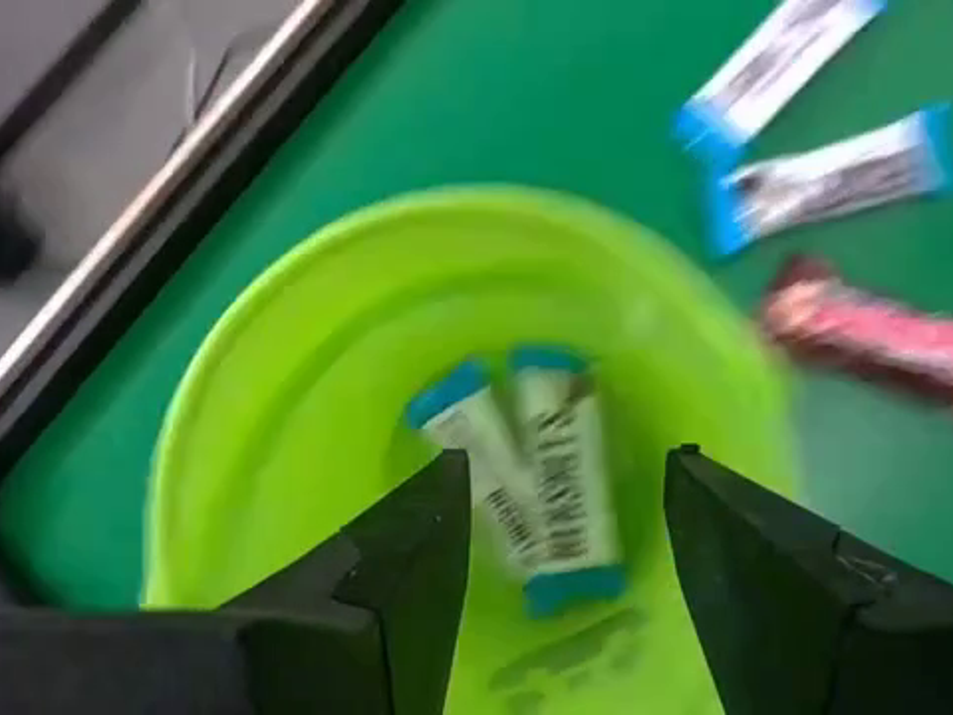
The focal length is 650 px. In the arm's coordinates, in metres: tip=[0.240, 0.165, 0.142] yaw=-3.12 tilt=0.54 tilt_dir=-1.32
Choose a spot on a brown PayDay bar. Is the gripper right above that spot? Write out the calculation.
Brown PayDay bar: at (914, 350)
Going straight down, the gripper lands at: (588, 478)
Gap right in the image: about 0.112 m
Gap up in the image: about 0.042 m
Image right, in the arm's axes = (cos(yaw), sin(yaw)) = (cos(-3.12), sin(-3.12)) = (-1.000, -0.022)
Image up, in the arm's axes = (-sin(yaw), cos(yaw)) = (0.022, -1.000)
Move = gap right * image right + gap up * image up = 0.112 * (-1.000, -0.022) + 0.042 * (0.022, -1.000) = (-0.111, -0.044) m
Target = tip + move = (0.240, 0.165) + (-0.111, -0.044) = (0.129, 0.121) m
Length of the move = sqrt((-0.111)^2 + (-0.044)^2) = 0.119 m
Lined up (within 0.02 m)? 0.119 >= 0.02, so no
